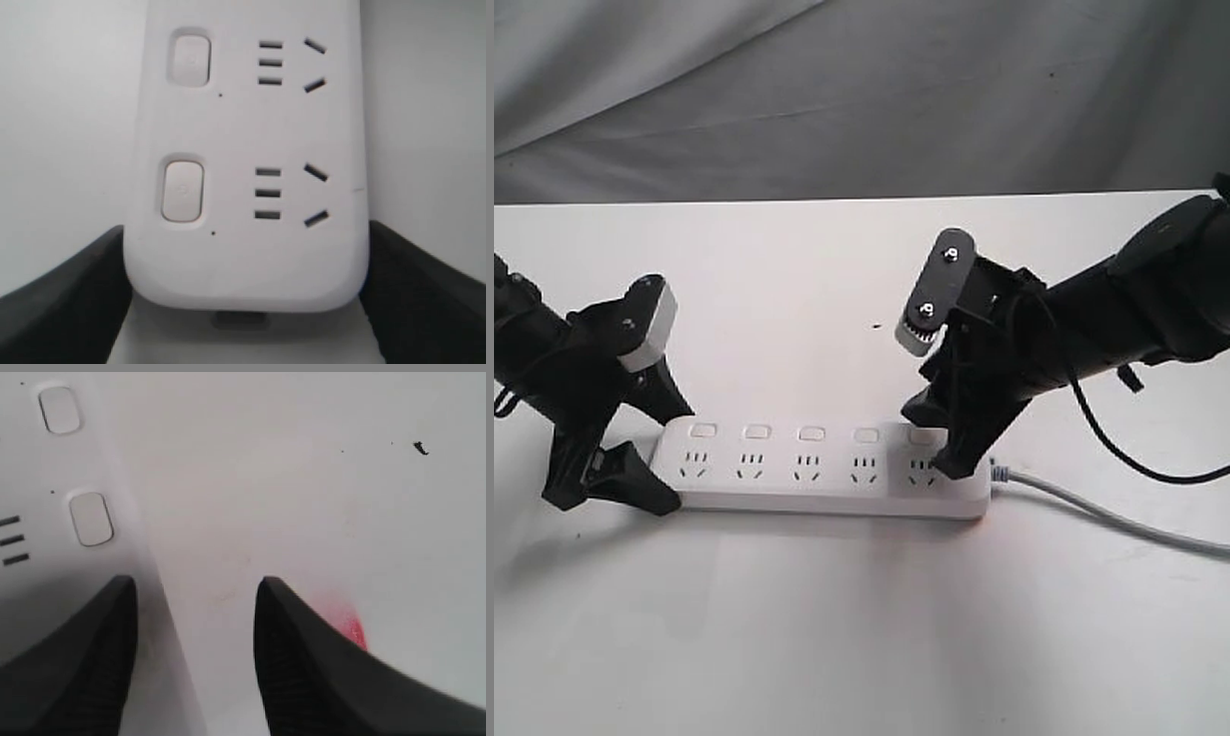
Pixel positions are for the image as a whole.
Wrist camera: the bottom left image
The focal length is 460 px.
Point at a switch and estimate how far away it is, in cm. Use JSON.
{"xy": [89, 519], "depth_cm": 15.4}
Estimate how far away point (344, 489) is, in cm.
20.8
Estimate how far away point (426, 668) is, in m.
0.188
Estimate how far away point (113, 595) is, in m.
0.111
